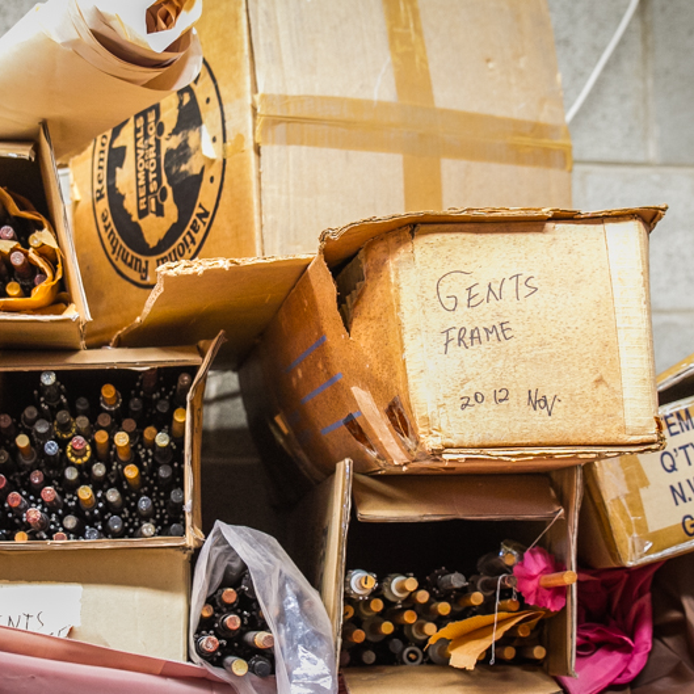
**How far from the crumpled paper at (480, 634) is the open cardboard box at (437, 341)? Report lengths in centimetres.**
Around 38.7 centimetres, point to point.

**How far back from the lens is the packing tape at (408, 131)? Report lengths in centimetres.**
110.9 centimetres or so.

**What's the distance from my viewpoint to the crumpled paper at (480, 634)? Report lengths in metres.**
About 1.032 metres.

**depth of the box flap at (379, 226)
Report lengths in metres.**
The depth is 0.878 metres.

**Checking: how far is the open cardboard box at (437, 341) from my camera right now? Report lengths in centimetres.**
The camera is 85.3 centimetres from the open cardboard box at (437, 341).

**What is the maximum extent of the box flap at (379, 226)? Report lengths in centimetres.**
That's around 33.6 centimetres.

